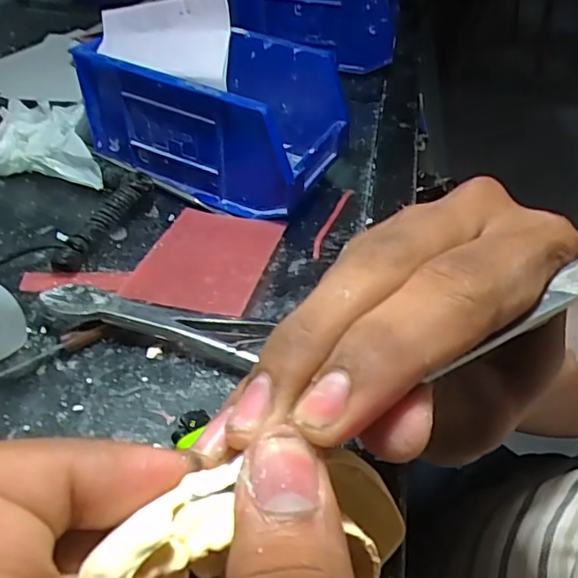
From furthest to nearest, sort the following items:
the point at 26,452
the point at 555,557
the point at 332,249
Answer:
the point at 332,249 → the point at 555,557 → the point at 26,452

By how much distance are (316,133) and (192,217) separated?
11.8 centimetres

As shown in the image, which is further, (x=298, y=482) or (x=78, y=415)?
(x=78, y=415)

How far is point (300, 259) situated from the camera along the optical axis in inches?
14.16

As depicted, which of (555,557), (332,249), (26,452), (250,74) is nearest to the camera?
(26,452)

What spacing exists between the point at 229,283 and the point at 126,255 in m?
0.079

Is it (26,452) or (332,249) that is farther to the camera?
(332,249)

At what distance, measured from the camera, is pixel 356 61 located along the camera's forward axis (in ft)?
1.789

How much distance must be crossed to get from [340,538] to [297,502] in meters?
0.011

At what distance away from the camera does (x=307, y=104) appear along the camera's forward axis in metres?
0.415

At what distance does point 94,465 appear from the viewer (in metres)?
0.103

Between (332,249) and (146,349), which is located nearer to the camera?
(146,349)

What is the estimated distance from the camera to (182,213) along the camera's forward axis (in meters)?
0.385

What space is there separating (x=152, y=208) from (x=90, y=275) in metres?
0.075

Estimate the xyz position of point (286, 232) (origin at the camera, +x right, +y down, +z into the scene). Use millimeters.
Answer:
(-1, -38, 373)

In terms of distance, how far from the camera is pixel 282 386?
0.119 metres

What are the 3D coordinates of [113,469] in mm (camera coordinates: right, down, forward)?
(-33, 34, 104)

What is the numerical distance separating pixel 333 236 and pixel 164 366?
15.0cm

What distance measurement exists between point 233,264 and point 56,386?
0.119m

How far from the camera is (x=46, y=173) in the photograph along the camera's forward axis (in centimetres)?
39.2

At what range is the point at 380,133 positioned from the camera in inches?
18.99

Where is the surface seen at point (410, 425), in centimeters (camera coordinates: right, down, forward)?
(2.6, 3.0, 11.9)

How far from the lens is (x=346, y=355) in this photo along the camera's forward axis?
0.118 metres
